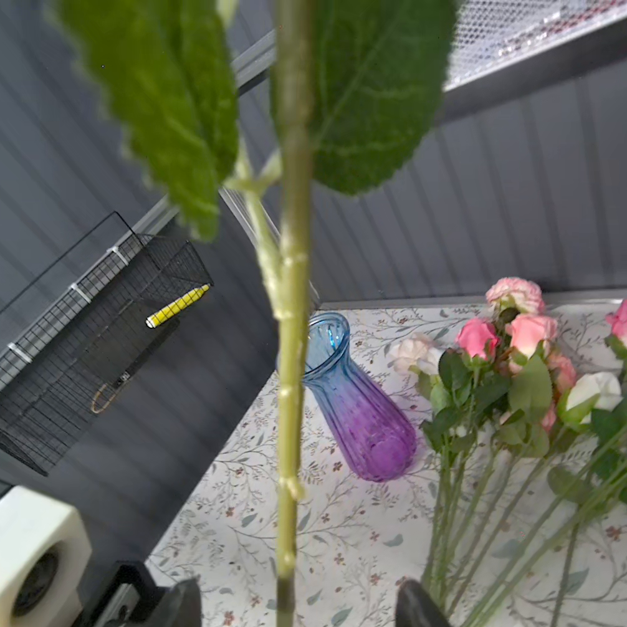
Fill the blank with right or left so the sentence is incorrect for the camera view: 'The gripper is not to the ___ of the purple vase.'
A. left B. right
A
Someone who gets it wrong says the purple vase is on which side of the gripper in the camera view, left or right?
A. right B. left
B
